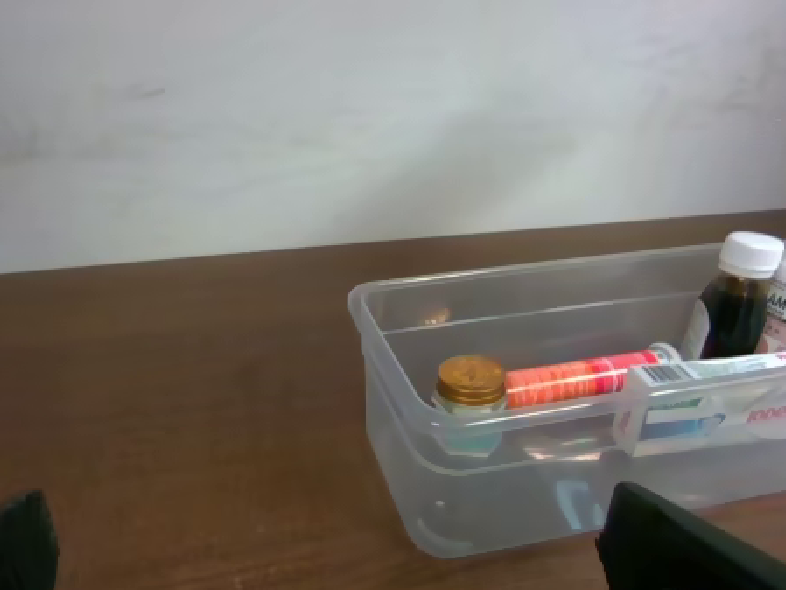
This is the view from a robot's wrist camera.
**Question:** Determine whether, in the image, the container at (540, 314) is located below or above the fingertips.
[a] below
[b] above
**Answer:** b

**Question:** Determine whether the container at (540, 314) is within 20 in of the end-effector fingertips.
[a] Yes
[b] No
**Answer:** a

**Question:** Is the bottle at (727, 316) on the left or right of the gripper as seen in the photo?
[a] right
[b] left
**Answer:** a

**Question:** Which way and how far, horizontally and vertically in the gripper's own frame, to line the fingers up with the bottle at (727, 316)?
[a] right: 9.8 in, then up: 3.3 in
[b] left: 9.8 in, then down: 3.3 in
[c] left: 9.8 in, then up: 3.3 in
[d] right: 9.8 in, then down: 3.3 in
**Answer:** d

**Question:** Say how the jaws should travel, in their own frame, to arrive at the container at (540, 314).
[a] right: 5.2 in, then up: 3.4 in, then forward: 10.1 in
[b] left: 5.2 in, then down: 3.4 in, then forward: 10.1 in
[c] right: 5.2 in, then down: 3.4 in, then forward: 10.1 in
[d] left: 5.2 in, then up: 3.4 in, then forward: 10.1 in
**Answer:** c

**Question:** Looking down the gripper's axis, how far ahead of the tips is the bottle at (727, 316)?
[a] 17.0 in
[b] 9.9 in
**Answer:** b

